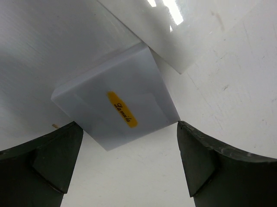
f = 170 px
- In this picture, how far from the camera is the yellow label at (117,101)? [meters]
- 0.124 meters
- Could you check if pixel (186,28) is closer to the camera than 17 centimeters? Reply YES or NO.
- YES
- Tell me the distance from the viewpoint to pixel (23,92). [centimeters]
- 12.3 centimeters
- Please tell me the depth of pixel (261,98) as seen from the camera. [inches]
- 6.4 inches
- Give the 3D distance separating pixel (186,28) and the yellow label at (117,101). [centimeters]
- 6.6 centimeters
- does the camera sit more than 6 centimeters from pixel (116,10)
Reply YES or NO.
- YES
